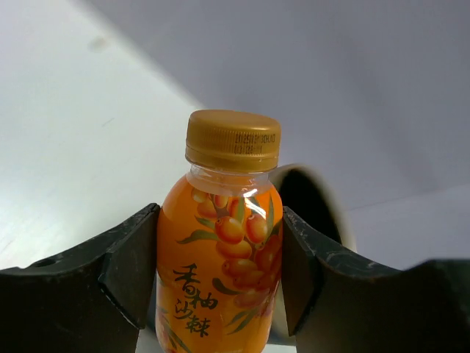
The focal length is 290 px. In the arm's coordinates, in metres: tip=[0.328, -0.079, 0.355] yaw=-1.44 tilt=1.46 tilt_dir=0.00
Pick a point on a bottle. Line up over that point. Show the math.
Bottle: at (219, 226)
Spot straight below the gripper: (12, 282)
Error right in the picture ~ -0.029 m (measured in the arm's xy plane; from this camera angle, the point appears right of the landing spot)
Error up in the picture ~ -0.022 m (measured in the arm's xy plane; from this camera angle, the point appears above the landing spot)
Picture right, in the arm's axes = (cos(yaw), sin(yaw)) = (cos(-1.44), sin(-1.44)) = (0.130, -0.991)
Picture up, in the arm's axes = (-sin(yaw), cos(yaw)) = (0.991, 0.130)
Move = error right * picture right + error up * picture up = -0.029 * (0.130, -0.991) + (-0.022) * (0.991, 0.130) = (-0.026, 0.026) m
Target = tip + move = (0.328, -0.079) + (-0.026, 0.026) = (0.302, -0.053) m
Distance to move = sqrt((-0.026)**2 + 0.026**2) = 0.037 m
Lined up already (within 0.02 m)? 0.037 >= 0.02, so no
